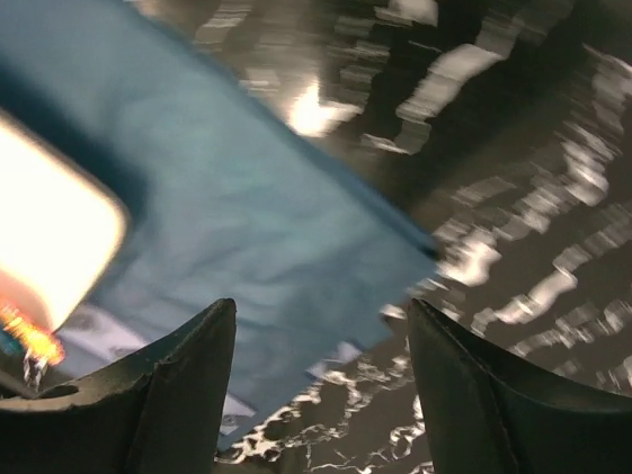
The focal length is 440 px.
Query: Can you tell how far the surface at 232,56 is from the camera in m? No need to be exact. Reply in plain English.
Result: From the lens, the surface at 232,56 is about 0.23 metres away.
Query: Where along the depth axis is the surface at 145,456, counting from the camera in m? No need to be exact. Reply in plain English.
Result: Measured from the camera, the surface at 145,456 is 0.08 metres away.
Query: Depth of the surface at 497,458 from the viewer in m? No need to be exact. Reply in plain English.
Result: The surface at 497,458 appears at a camera distance of 0.07 metres.
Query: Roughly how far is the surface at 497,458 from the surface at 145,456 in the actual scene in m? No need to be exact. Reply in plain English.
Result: The vector from the surface at 497,458 to the surface at 145,456 has a length of 0.06 metres.
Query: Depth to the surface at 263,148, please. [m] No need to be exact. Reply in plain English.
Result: The surface at 263,148 appears at a camera distance of 0.25 metres.
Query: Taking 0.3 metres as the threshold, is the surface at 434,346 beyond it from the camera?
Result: no
